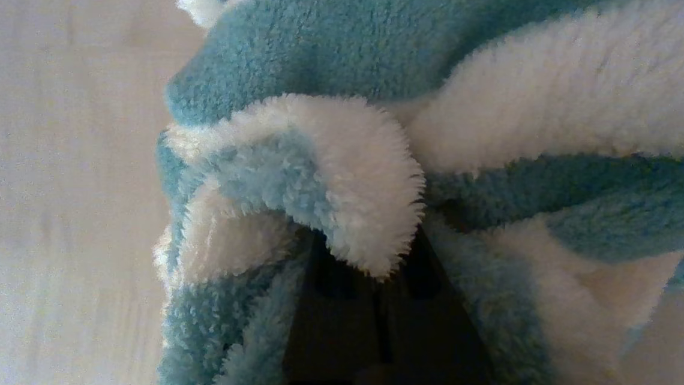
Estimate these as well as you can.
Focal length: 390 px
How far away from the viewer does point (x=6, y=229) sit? Roughly 26.6 cm.
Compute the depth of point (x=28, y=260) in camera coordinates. Roughly 25.6 cm.
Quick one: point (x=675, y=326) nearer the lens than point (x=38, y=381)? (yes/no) Yes.
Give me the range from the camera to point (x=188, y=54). Roughly 19.2 cm.
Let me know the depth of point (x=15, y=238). Roughly 26.2 cm.
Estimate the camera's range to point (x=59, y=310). Roughly 24.4 cm.
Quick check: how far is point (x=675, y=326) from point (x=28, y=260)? Roughly 34.5 cm.
